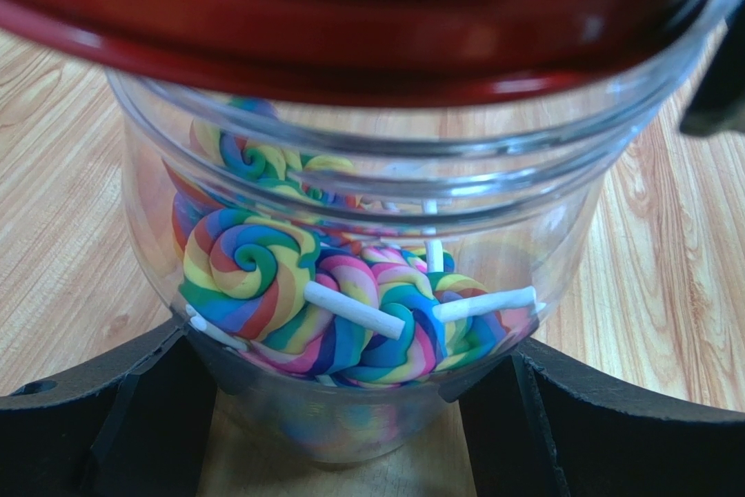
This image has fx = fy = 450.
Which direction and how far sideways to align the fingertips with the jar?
0.4 centimeters to the right.

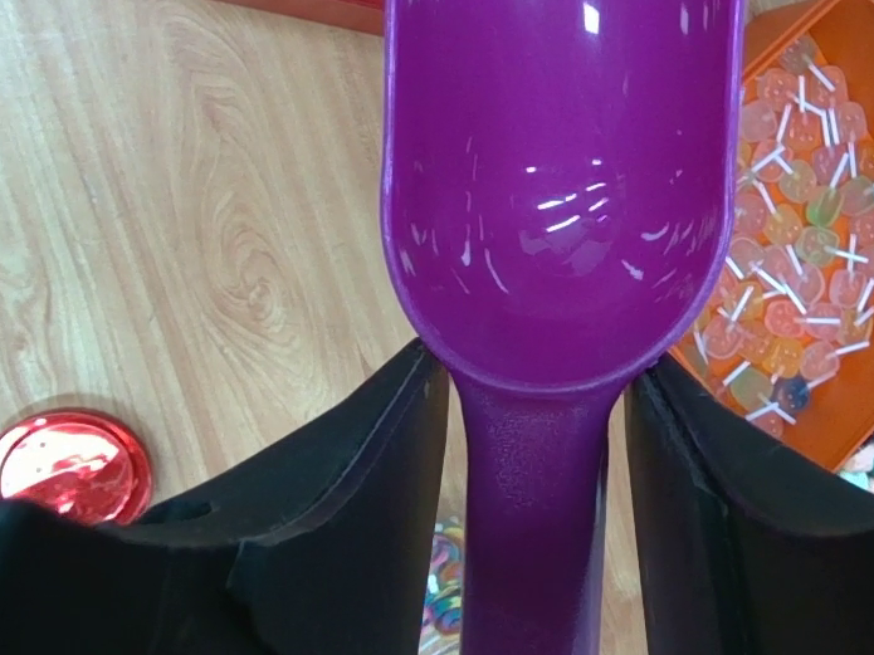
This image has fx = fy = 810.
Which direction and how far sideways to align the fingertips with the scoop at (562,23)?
0.5 centimeters to the right.

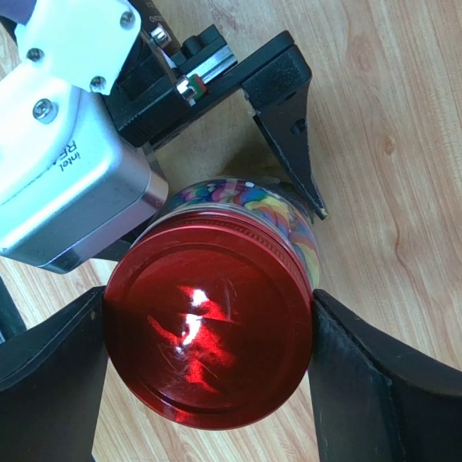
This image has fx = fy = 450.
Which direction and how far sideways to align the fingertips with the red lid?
0.2 centimeters to the right.

